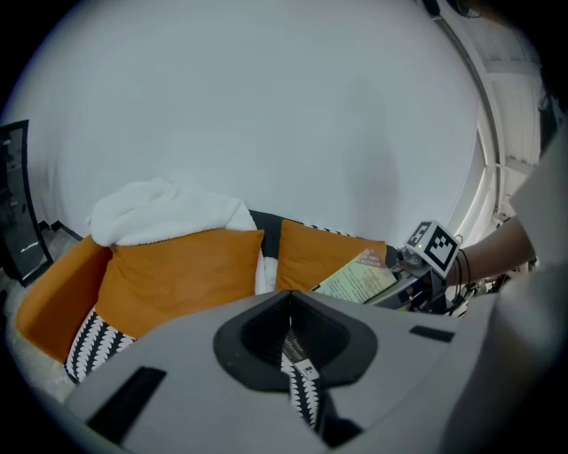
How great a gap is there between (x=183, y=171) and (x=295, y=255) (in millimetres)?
529

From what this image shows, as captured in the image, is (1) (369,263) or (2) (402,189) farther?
(2) (402,189)

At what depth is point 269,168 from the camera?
470 millimetres

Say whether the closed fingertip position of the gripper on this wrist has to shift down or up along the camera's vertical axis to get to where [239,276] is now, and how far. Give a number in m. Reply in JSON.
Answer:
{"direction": "down", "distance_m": 0.084}

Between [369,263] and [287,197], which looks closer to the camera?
[369,263]

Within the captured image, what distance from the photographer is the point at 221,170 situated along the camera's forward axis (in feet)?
1.46

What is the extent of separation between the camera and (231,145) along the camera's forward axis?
414mm

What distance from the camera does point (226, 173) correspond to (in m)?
0.45

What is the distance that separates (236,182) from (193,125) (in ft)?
0.89

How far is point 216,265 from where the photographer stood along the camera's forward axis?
32.7 centimetres

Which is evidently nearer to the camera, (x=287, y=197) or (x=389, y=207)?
(x=287, y=197)

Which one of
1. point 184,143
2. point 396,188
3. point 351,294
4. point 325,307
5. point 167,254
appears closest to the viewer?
point 325,307

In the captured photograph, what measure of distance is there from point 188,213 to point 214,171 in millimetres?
188

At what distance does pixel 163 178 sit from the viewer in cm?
41.5

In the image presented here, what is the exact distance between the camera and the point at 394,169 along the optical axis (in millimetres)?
529

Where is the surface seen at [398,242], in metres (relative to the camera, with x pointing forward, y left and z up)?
(0.766, -0.779, -0.115)

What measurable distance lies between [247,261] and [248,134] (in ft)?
1.39

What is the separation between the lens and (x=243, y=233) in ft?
1.36

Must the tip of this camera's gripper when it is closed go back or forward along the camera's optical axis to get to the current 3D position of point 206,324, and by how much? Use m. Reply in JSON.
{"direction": "back", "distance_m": 0.058}

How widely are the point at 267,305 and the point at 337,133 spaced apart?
1.919ft

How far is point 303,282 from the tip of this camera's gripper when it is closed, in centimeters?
35.0

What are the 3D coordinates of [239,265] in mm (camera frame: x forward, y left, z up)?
(357, 129, -111)

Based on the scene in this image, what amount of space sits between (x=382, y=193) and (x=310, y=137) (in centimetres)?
45.6

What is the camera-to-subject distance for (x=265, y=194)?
1.678 feet

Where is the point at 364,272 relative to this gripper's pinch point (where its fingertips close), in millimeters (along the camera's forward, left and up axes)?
(87, -122, -24)

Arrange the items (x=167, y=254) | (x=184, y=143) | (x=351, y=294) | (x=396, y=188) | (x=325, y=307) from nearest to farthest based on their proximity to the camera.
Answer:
(x=325, y=307) < (x=351, y=294) < (x=167, y=254) < (x=184, y=143) < (x=396, y=188)

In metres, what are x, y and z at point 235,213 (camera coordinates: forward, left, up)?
(0.447, 0.172, 0.044)
